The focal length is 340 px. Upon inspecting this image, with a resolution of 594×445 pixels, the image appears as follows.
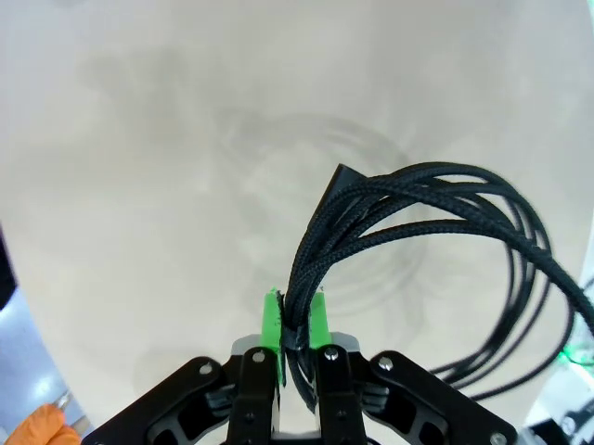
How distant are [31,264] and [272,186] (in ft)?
0.849

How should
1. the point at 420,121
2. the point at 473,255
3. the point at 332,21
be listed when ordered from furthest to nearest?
the point at 473,255 → the point at 420,121 → the point at 332,21

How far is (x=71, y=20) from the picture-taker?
0.624 ft

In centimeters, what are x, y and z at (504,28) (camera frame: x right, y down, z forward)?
(16.2, -15.6, 19.2)

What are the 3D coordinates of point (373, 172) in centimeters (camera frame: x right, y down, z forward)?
(5.5, -4.0, 23.3)

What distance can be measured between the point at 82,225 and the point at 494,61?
359 millimetres

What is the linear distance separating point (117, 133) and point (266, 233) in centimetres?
13.8

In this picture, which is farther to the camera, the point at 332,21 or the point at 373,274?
the point at 373,274

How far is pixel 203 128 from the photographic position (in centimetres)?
22.3

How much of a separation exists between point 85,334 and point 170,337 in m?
0.101

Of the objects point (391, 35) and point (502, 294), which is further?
point (502, 294)

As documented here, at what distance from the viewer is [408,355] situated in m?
0.286

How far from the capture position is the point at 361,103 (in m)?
0.217

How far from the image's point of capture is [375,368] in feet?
0.321

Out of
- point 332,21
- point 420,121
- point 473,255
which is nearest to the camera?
point 332,21

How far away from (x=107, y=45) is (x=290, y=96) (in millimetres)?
149

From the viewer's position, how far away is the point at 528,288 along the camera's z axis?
0.529 feet

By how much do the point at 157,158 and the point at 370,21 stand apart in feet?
0.596

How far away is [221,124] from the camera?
0.729 feet

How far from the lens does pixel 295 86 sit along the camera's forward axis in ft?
0.702

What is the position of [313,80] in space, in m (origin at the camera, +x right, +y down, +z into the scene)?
(0.012, -0.100, 0.212)

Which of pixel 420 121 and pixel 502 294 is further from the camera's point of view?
pixel 502 294

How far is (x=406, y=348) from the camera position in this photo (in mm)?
284
